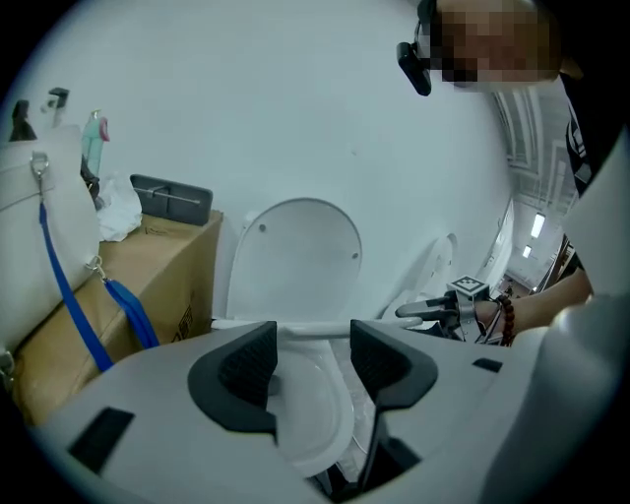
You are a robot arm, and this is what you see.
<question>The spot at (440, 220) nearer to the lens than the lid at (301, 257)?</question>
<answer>no</answer>
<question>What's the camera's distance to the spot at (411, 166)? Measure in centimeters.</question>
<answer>63.3</answer>
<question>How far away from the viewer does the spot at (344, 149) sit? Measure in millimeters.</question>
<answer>527</answer>
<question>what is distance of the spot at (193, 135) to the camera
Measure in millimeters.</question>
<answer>363</answer>
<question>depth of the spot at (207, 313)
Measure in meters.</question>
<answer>0.527</answer>
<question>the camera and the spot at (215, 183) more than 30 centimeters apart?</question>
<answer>yes</answer>
